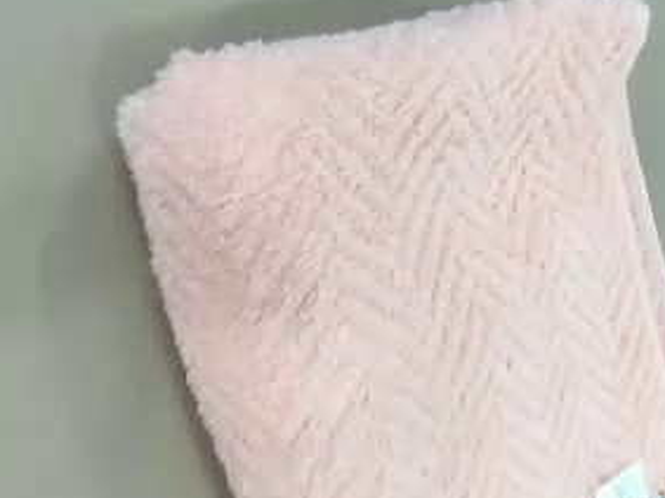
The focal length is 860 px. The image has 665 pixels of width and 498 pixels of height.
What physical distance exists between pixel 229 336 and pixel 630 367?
0.17 m

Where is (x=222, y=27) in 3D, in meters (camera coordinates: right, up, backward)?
(-0.040, 0.080, -0.299)

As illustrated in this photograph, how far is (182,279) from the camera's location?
0.24 m

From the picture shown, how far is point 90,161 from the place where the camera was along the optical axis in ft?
0.88

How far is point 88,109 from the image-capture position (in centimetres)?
26.9

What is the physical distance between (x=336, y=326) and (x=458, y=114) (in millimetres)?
79

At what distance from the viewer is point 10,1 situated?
0.26 meters

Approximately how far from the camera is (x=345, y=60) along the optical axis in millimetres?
246

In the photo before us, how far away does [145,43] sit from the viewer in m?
0.28

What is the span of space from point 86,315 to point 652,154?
29.9 centimetres

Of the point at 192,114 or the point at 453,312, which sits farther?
the point at 453,312

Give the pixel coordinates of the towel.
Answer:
(430,357)

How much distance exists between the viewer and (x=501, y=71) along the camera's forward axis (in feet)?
0.90

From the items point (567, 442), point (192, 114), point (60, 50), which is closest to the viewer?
point (192, 114)

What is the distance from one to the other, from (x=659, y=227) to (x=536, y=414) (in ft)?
0.59

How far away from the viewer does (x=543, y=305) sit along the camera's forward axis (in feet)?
0.95

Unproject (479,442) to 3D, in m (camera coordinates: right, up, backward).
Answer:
(0.047, -0.063, -0.269)

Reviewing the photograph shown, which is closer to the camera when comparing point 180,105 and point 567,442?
point 180,105
